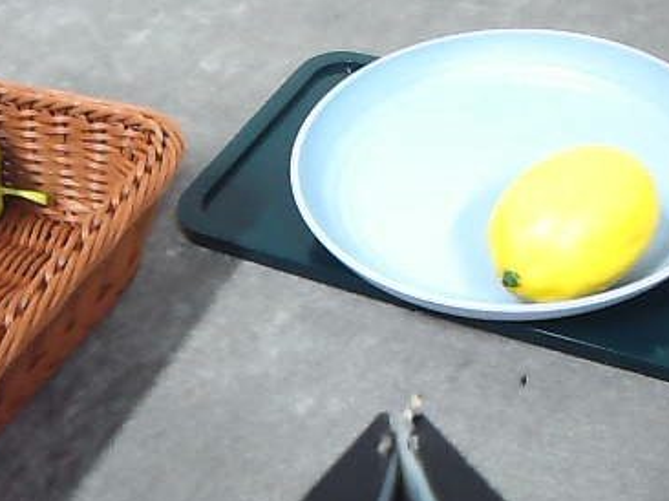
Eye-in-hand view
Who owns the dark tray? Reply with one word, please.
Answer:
Unknown
What's the depth to the wide pale blue round plate at (423, 134)? Reply in plain English.
Answer:
From where the picture was taken, the wide pale blue round plate at (423, 134) is about 0.413 metres away.
Is it more than 0.77 metres from the camera to the surface at (505, 324)?
Answer:
No.
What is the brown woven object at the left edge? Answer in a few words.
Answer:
A wicker basket.
Looking at this photo, what's the depth of the surface at (264, 439)? Reply in plain English.
Answer:
From where the picture was taken, the surface at (264, 439) is about 0.313 metres away.
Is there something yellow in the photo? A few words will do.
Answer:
Yes, there is.
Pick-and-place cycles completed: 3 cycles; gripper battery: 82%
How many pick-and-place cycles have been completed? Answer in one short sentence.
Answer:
3 cycles have been completed.
